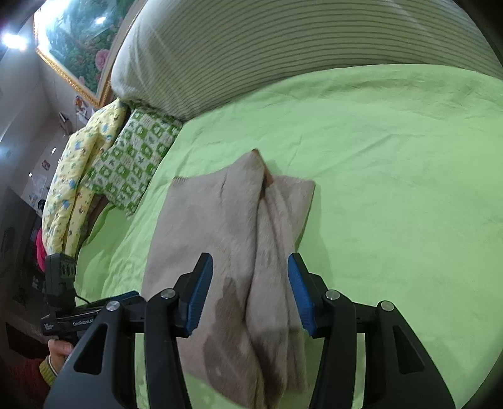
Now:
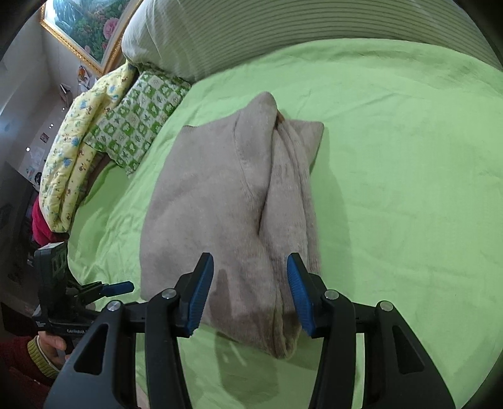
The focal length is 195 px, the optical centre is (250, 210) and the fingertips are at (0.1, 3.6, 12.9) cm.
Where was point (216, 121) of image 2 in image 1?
[205, 175]
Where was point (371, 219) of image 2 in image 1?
[360, 289]
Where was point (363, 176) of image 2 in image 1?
[355, 243]
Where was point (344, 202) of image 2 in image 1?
[333, 275]
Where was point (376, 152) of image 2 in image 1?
[370, 213]
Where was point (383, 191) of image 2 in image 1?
[374, 259]
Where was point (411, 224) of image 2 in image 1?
[404, 291]
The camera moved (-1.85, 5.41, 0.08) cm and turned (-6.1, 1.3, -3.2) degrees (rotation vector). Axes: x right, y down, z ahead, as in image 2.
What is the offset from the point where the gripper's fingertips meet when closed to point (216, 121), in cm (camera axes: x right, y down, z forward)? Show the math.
Same point in image 1: (205, 175)
Lens distortion: too large to triangulate
Depth ≈ 28.0 cm
Right of the camera ≈ -5.4 cm
Down from the camera ≈ -14.0 cm
Offset = (right, down, depth) − fingertips = (-5.4, -14.0, 28.0) − (0.1, 3.6, 12.9) = (-5.5, -17.6, 15.1) cm
Between the fingers? no
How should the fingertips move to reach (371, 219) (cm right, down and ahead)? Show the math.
Same point in image 1: (360, 289)
Lens distortion: too large to triangulate
Depth ≈ 15.6 cm
Right of the camera ≈ 11.3 cm
Down from the camera ≈ 0.8 cm
Offset = (right, down, depth) − fingertips = (11.3, 0.8, 15.6) − (0.1, 3.6, 12.9) = (11.2, -2.8, 2.7) cm
Between the fingers? no
